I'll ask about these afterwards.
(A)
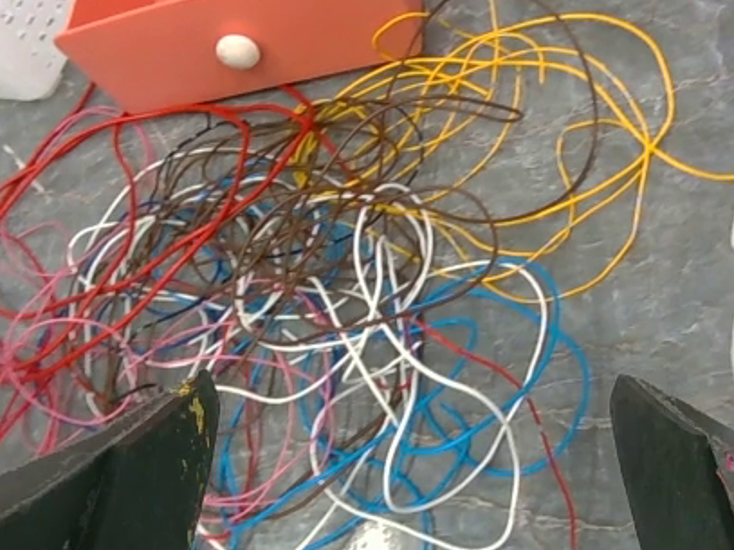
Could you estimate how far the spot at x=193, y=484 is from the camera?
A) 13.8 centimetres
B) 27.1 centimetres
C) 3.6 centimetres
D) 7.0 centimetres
A
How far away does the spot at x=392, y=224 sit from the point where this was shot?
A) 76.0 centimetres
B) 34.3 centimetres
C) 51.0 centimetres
B
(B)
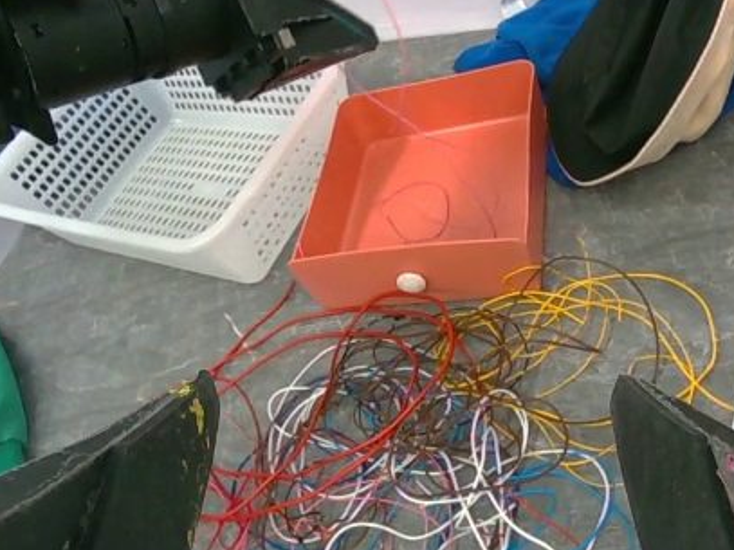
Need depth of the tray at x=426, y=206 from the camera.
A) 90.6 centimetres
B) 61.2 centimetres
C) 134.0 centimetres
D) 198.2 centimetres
B
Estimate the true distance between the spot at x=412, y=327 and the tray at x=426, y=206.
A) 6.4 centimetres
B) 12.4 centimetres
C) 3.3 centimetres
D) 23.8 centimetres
B
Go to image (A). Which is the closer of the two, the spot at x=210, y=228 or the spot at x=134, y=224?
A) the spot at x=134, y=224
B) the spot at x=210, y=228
B
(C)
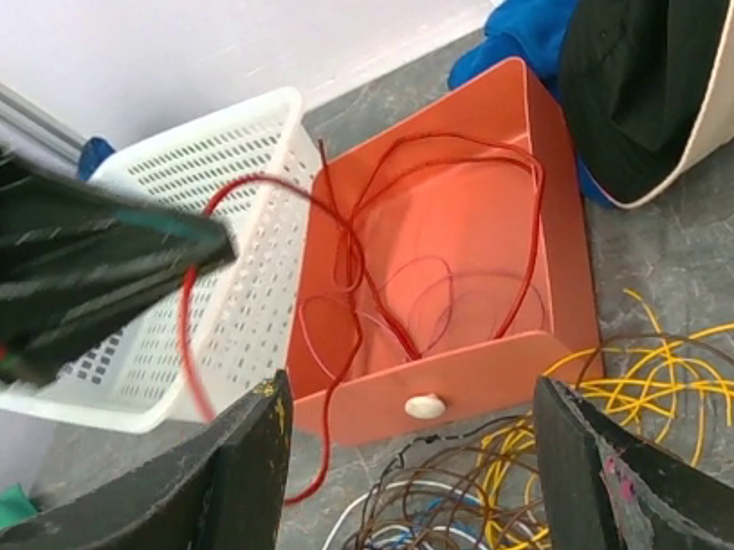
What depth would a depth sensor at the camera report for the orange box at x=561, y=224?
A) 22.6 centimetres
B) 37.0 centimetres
B
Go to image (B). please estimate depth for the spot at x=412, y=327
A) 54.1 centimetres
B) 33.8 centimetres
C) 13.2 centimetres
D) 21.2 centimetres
A
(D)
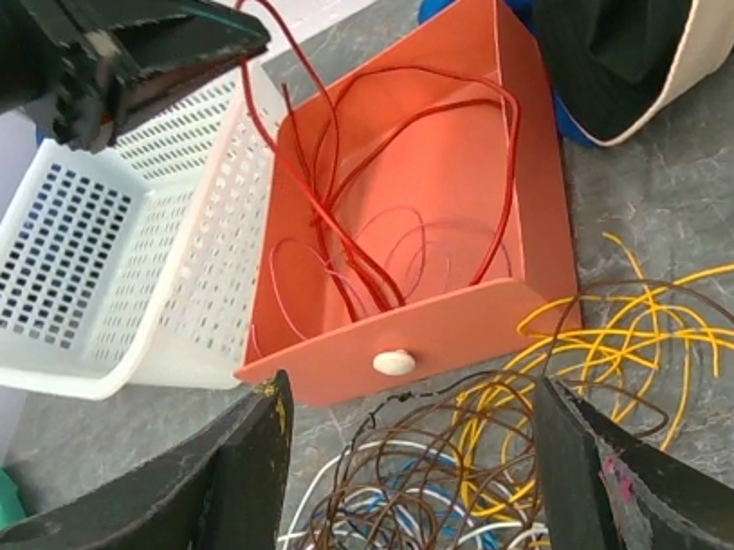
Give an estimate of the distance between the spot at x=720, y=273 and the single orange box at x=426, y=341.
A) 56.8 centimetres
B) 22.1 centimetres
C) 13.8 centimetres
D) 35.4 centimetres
C
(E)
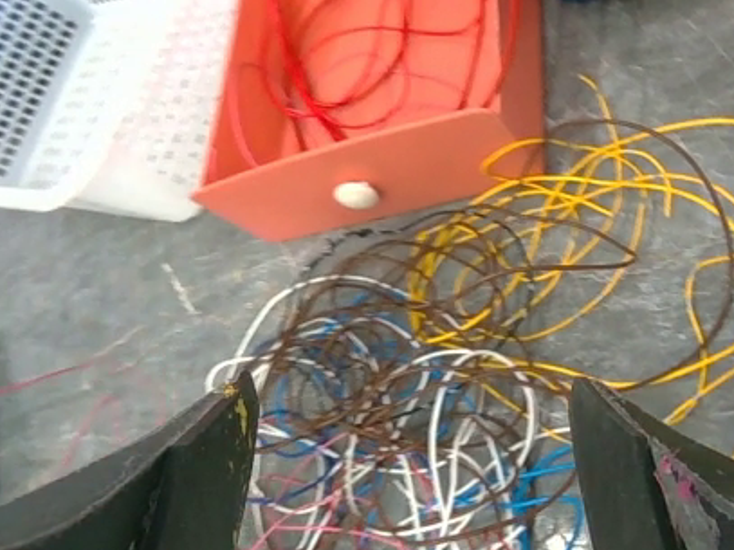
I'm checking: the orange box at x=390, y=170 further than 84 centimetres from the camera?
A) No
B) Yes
A
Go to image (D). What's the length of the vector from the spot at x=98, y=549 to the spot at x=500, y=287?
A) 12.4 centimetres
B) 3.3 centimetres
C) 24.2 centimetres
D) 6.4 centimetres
C
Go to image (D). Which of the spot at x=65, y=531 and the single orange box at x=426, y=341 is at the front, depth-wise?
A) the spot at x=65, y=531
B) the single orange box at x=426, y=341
A
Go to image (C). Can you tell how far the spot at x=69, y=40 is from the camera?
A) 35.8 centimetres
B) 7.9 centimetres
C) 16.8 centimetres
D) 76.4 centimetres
D
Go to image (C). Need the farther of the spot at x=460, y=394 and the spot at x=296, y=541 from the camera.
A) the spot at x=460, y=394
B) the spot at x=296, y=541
B
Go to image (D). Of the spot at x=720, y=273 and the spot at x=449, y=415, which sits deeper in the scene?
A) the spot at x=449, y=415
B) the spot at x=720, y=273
A
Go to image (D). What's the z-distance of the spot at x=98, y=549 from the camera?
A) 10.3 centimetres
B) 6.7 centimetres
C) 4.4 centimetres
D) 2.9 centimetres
B
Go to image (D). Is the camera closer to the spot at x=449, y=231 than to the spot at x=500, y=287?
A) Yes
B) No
B
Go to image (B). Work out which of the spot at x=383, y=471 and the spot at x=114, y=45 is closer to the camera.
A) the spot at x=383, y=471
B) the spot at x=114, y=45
B
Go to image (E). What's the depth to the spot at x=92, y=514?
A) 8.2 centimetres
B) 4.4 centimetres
A
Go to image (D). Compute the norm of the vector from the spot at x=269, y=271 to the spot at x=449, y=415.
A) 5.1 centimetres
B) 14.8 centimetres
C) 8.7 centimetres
B
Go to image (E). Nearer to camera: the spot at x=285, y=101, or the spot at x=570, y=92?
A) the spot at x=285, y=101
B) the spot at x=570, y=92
B
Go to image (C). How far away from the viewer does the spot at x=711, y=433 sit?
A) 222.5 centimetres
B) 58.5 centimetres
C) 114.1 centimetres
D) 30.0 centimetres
D
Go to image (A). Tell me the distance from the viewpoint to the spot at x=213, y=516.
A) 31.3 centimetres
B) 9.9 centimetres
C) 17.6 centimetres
A
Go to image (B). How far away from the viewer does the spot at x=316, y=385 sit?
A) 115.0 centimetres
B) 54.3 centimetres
B
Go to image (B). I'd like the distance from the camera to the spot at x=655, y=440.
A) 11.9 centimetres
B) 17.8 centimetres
A
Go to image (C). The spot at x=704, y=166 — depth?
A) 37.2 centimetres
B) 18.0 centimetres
A
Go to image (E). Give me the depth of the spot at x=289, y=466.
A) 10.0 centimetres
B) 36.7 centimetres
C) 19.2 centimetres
B
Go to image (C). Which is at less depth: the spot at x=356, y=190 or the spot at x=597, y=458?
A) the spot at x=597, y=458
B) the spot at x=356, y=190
A
